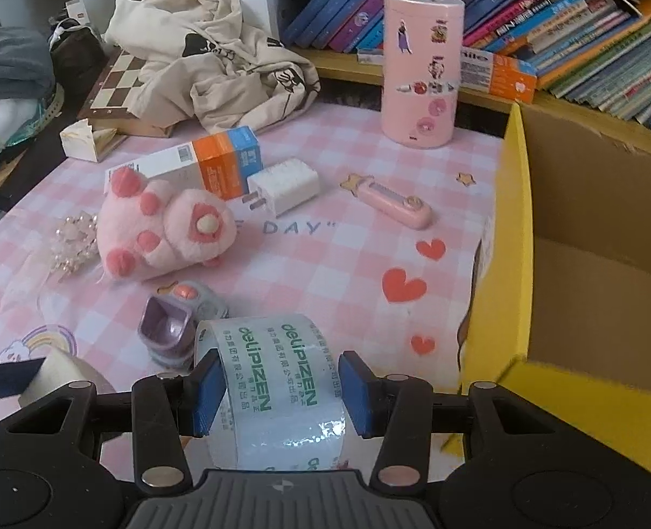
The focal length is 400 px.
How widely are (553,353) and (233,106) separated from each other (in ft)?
1.37

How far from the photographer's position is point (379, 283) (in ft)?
0.99

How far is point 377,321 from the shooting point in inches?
11.01

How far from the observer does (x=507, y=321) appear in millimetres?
155

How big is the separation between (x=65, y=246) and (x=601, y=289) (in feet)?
1.58

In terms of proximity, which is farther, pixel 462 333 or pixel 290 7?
pixel 290 7

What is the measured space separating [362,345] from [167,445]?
21.2cm

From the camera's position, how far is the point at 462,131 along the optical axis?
1.482ft

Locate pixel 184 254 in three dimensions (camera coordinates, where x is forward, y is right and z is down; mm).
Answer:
(278, -102, -8)

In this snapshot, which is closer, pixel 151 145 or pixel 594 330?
pixel 594 330

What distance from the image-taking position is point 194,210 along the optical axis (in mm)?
277

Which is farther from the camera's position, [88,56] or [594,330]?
[88,56]

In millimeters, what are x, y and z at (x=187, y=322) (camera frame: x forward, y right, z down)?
(230, -83, 35)

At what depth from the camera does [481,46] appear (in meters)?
0.45

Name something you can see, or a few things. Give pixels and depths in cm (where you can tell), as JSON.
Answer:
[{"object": "open yellow cardboard box", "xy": [617, 283], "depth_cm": 29.0}, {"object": "clear printed tape roll", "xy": [280, 390]}]

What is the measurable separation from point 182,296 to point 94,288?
12.2 cm

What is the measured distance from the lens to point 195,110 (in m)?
0.44

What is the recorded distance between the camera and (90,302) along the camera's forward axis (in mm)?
293
